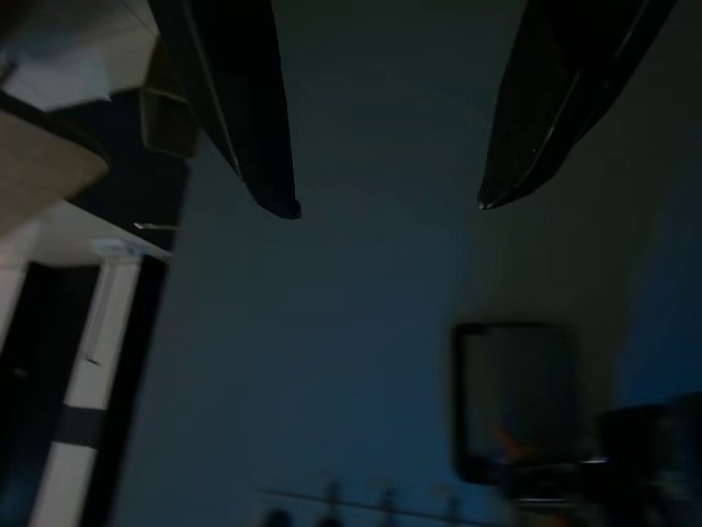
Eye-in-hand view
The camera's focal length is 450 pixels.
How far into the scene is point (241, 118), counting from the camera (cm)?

7.3

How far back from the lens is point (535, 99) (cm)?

7.8

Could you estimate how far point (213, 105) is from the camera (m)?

0.072

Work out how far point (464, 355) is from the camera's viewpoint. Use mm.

386

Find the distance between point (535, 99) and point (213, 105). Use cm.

5.5

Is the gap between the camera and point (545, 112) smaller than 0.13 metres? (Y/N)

Y

